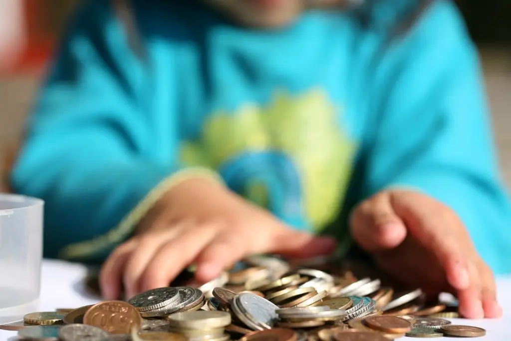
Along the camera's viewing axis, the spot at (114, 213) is 49.0cm out.
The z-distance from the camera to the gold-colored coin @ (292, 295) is 35.9cm.
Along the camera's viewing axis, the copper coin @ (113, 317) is 34.2cm out.
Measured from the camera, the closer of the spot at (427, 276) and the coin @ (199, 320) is the coin @ (199, 320).
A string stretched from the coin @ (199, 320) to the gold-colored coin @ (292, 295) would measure 4.9cm.
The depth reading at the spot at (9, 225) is 35.7cm.
